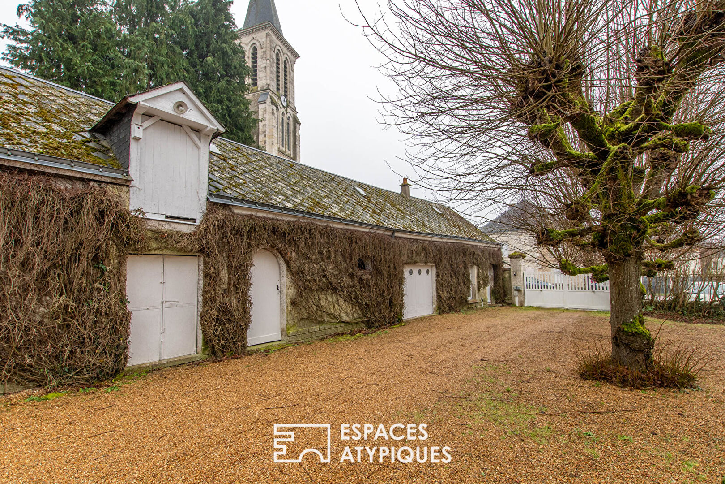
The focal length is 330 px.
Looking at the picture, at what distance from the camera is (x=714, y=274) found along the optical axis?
11.8 meters

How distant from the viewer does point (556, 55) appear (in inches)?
158

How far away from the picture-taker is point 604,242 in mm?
4973

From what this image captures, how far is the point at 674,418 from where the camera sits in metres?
3.61

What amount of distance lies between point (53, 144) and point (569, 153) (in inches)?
315

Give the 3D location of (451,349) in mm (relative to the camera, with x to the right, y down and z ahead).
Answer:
(2005, 2429, 7480)

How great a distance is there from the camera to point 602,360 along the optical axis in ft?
17.1

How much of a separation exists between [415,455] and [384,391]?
69.1 inches

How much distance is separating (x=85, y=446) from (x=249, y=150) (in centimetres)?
910

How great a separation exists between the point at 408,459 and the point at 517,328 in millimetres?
8332

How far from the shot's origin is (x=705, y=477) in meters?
2.60

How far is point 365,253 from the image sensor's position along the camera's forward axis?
34.1 feet

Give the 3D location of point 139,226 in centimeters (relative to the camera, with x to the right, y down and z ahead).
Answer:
(-393, -28, 583)

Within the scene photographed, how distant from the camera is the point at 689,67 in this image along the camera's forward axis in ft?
12.3

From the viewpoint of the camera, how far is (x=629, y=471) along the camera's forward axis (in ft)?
8.87

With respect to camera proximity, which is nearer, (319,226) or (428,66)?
(428,66)

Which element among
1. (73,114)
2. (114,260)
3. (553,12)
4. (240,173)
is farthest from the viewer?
(240,173)

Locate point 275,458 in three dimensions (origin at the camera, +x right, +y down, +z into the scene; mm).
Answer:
(-802, 2000, 3070)

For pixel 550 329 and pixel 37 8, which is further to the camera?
pixel 37 8

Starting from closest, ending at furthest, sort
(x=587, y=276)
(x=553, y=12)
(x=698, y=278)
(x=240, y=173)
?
(x=553, y=12) < (x=240, y=173) < (x=698, y=278) < (x=587, y=276)

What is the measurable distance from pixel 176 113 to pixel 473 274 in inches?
561

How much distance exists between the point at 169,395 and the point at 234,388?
2.86 ft

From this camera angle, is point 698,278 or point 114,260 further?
point 698,278
